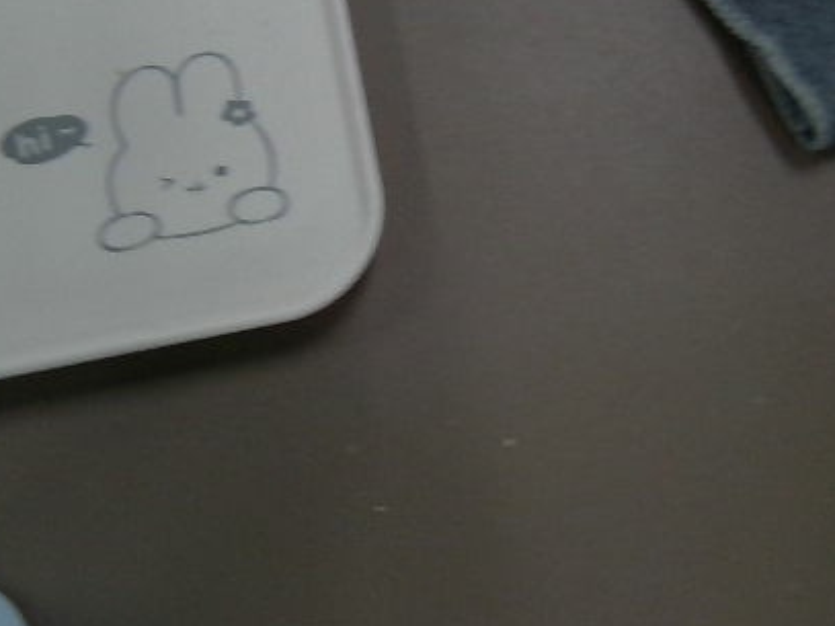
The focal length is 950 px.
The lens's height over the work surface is 0.282 metres.
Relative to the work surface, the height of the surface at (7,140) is 0.000 metres.
